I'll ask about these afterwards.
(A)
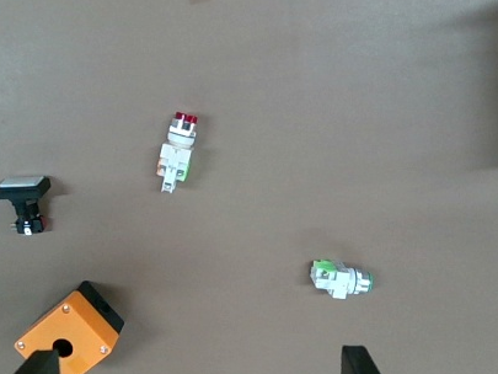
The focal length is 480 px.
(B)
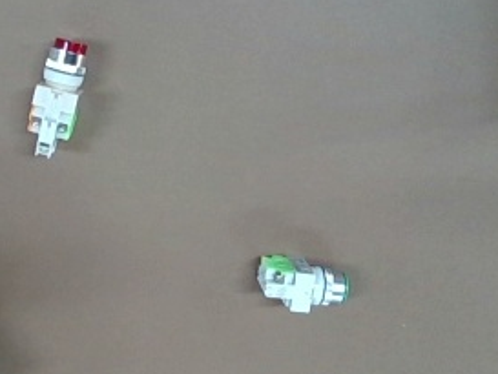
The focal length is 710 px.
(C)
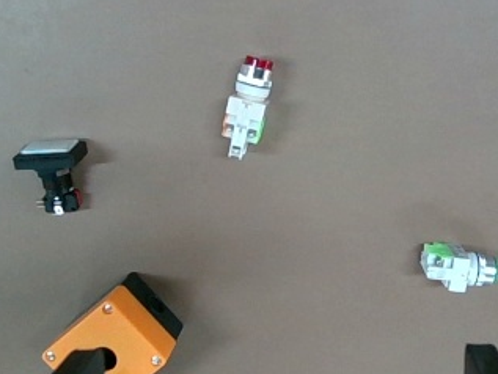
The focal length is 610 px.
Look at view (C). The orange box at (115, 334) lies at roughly 51.6 cm from the camera.
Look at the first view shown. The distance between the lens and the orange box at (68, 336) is 48.4 cm.
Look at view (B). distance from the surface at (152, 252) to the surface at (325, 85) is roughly 18.2 cm
